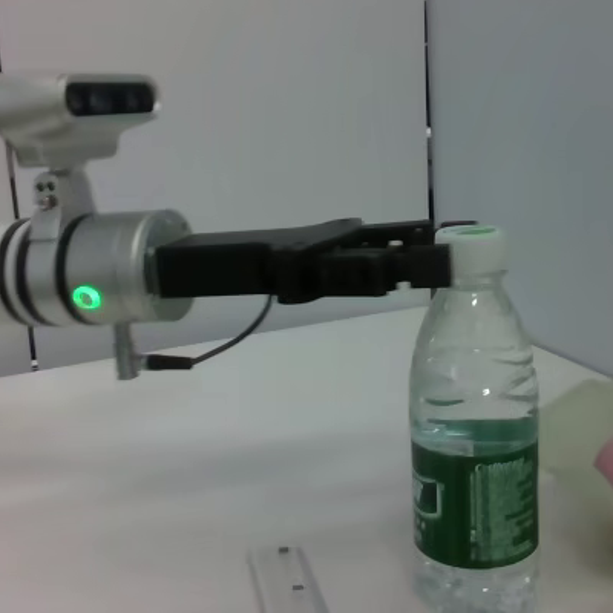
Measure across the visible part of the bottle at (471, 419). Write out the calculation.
Real span ~ 5.6 cm
Edge pixels: (411, 419), (537, 419)
Apparent span = 537 - 411 = 126 px
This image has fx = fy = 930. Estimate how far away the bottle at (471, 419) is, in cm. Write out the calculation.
Depth = focal length * real span / apparent span = 930 * 5.6 / 126 = 41.3 cm
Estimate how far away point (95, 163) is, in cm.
85.5
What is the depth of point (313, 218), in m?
0.945
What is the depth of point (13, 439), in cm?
67.5
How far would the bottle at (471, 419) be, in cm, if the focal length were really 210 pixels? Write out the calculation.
Depth = focal length * real span / apparent span = 210 * 5.6 / 126 = 9.3 cm
